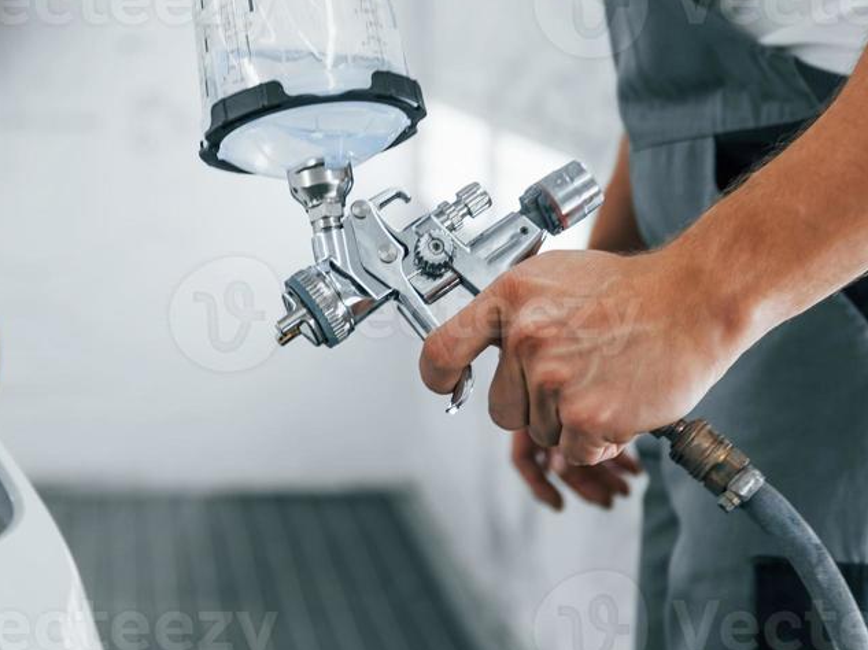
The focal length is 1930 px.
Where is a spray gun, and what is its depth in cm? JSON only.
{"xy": [413, 251], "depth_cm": 96.2}
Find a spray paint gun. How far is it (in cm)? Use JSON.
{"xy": [332, 91], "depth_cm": 92.2}
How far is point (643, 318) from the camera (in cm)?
87.1
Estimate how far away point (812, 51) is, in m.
1.107
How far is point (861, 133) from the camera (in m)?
0.871
